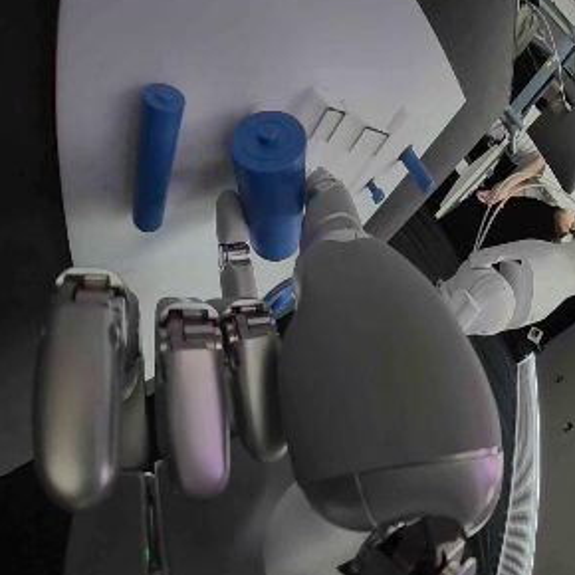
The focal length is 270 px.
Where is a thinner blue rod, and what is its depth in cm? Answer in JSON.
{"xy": [153, 151], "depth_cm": 7.8}
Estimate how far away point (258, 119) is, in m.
0.107
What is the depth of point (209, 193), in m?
0.136
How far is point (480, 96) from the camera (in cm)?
30.5
